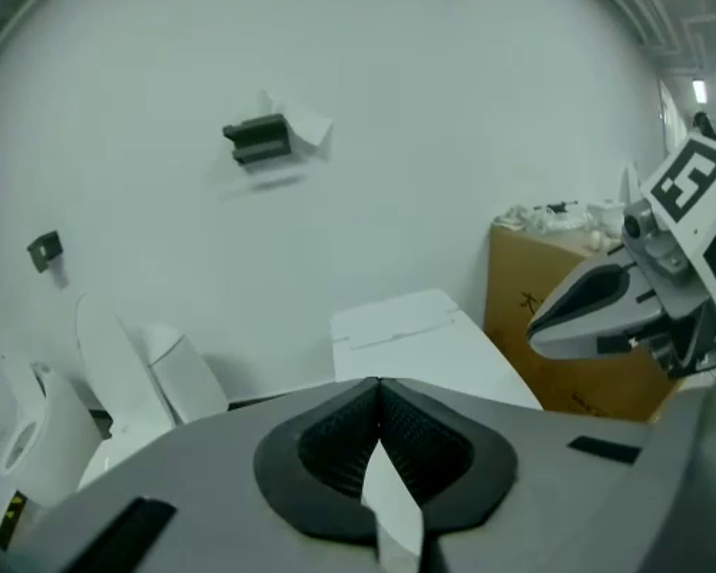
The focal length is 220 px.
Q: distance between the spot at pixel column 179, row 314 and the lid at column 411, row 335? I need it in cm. 84.9 centimeters
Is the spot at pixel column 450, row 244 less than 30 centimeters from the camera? Nope
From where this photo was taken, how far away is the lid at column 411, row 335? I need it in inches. 23.0 inches
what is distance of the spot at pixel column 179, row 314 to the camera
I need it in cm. 72.1 centimeters
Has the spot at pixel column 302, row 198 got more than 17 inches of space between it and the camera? Yep
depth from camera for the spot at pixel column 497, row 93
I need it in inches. 22.5 inches
